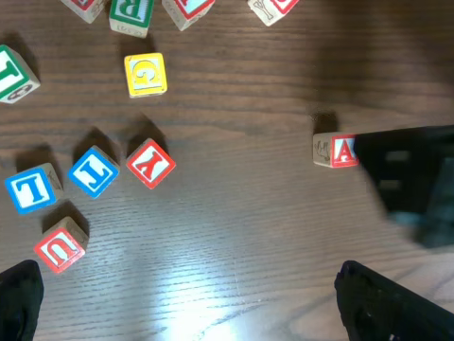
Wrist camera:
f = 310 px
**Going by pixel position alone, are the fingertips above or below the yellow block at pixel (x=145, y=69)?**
below

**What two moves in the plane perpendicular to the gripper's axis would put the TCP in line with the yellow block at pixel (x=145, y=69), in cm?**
left: 3.2 cm, up: 3.7 cm

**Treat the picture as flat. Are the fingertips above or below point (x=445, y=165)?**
below

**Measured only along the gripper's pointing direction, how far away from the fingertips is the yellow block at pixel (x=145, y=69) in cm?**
~17.9 cm

